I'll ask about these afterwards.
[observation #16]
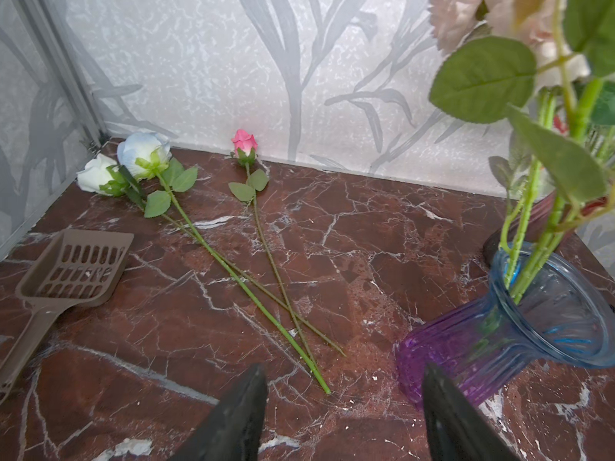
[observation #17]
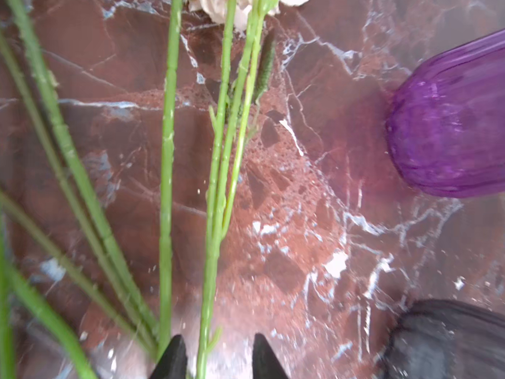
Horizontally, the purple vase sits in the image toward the right.
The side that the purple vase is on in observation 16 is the right.
